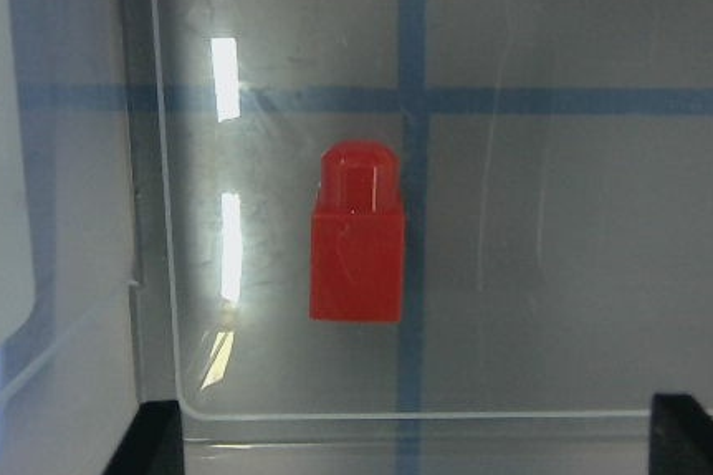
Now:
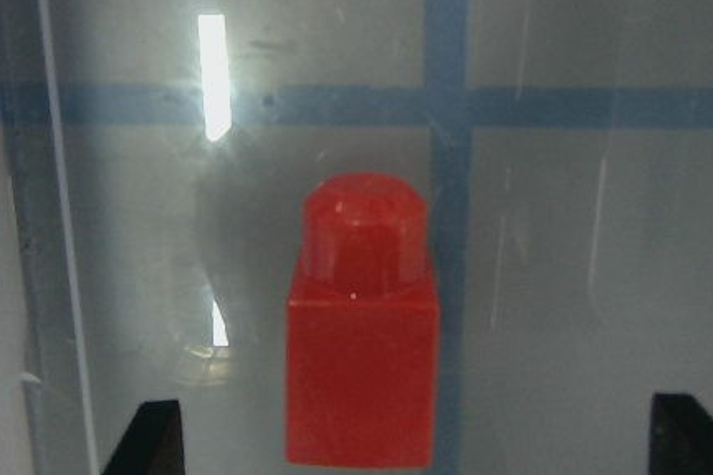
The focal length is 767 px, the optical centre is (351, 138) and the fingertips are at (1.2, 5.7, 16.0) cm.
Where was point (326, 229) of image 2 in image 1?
[336, 172]
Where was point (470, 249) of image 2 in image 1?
[429, 194]
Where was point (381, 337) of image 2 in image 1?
[370, 237]
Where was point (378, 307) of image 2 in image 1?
[368, 218]
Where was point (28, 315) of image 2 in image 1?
[135, 239]
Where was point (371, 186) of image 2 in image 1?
[365, 147]
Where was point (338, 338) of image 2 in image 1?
[344, 238]
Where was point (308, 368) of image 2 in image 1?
[325, 257]
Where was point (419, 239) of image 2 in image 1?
[395, 179]
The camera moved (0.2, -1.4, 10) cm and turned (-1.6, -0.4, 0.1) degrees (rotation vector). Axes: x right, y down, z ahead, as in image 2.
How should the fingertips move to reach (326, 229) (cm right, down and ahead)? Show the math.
Match in image 1: (336, 172)
Lens distortion: small
Without the rotation = (336, 172) rotated by (1.6, 0.4, -0.1) degrees = (341, 151)
Parallax in y = 151 - 229 = -78 px
Pixels from centre = 151 - 138 = 13 px
Depth = (focal length * move down - pixels from centre * move ahead) / parallax = (767 * (-1.4) - 13 * 10) / (-78) = (-1073.8 - 130) / (-78) = -1203.8 / (-78) = 15.4 cm
Right of the camera = (x - centre x) * depth / focal length = (326 - 351) * 15.4 / 767 = -0.5 cm
Down from the camera = (y - centre y) * depth / focal length = (229 - 138) * 15.4 / 767 = 1.8 cm
Offset = (right, down, depth) - fingertips = (-0.5, 1.8, 15.4) - (1.2, 5.7, 16.0) = (-1.7, -3.9, -0.6) cm
Between the fingers? no
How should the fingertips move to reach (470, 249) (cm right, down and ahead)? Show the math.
Match in image 1: (429, 194)
Lens distortion: small
Without the rotation = (429, 194) rotated by (1.6, 0.4, -0.1) degrees = (434, 172)
Parallax in y = 172 - 249 = -77 px
Pixels from centre = 172 - 138 = 34 px
Depth = (focal length * move down - pixels from centre * move ahead) / parallax = (767 * (-1.4) - 34 * 10) / (-77) = (-1073.8 - 340) / (-77) = -1413.8 / (-77) = 18.4 cm
Right of the camera = (x - centre x) * depth / focal length = (470 - 351) * 18.4 / 767 = 2.9 cm
Down from the camera = (y - centre y) * depth / focal length = (249 - 138) * 18.4 / 767 = 2.7 cm
Offset = (right, down, depth) - fingertips = (2.9, 2.7, 18.4) - (1.2, 5.7, 16.0) = (1.7, -3.0, 2.4) cm
Between the fingers? no
